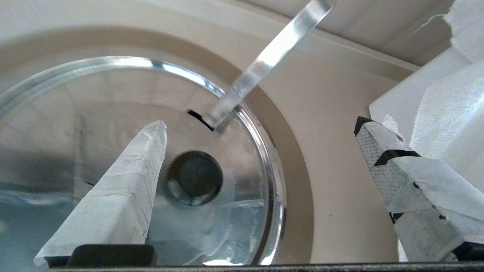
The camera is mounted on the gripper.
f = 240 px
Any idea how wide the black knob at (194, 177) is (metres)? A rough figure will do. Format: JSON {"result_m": 0.05}
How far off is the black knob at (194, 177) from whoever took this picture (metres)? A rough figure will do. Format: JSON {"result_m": 0.20}
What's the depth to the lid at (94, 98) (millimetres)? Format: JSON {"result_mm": 201}
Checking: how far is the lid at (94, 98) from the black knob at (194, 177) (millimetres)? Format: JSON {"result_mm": 106}
